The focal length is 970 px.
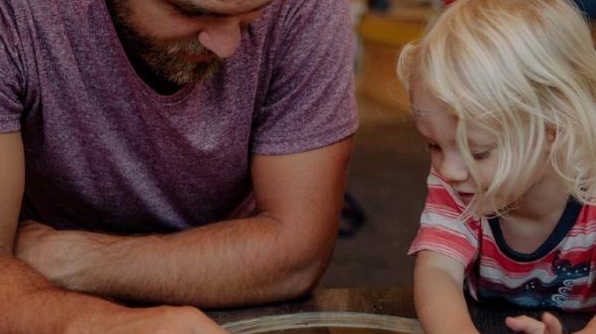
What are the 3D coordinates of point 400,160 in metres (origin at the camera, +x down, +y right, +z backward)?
(-0.03, 0.47, -4.51)

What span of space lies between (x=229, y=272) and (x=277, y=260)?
0.21 ft

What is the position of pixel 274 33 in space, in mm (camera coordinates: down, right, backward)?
(-166, -29, -1203)

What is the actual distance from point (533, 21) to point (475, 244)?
263mm

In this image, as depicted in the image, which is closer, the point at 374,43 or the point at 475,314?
the point at 475,314

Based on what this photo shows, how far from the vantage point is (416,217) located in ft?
11.3

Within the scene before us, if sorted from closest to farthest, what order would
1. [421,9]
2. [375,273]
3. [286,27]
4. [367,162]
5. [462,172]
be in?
[462,172]
[286,27]
[375,273]
[367,162]
[421,9]

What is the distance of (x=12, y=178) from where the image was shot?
1125 millimetres

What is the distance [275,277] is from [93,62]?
0.34 m

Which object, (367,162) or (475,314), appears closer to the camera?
(475,314)

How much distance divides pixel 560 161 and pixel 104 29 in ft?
1.79

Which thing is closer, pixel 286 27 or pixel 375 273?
pixel 286 27

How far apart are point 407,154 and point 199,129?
132 inches

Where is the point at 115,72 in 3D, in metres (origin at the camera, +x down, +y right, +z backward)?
(-0.11, -0.22, -1.16)

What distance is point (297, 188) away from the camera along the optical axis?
1212mm

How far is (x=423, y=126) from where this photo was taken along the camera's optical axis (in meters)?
1.01

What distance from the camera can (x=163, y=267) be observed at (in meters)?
1.14

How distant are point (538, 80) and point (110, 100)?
509mm

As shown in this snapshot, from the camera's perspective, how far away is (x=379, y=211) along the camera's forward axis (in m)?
3.58

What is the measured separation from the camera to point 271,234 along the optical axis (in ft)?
3.88

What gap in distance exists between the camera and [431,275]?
3.46 feet

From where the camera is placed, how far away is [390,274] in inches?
111

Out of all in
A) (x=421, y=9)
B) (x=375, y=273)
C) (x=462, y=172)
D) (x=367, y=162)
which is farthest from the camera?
(x=421, y=9)
